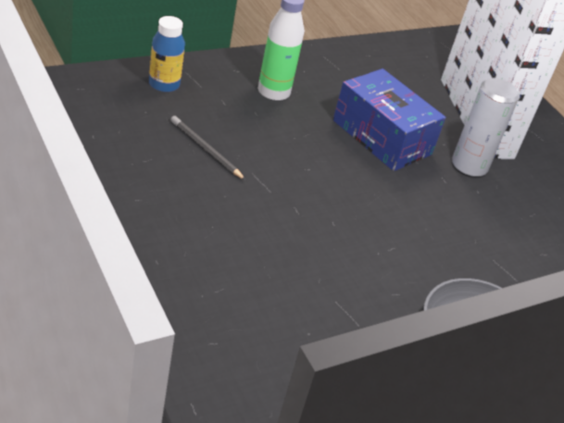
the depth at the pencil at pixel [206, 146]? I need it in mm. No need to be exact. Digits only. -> 1158
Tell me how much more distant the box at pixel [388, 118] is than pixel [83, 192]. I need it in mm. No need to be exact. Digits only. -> 675
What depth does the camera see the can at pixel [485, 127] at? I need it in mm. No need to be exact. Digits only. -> 1166
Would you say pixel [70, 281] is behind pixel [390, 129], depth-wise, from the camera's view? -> no
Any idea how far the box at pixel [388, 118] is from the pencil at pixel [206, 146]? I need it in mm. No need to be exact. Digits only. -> 242
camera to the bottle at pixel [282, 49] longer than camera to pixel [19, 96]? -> yes
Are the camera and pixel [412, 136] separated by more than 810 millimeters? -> yes
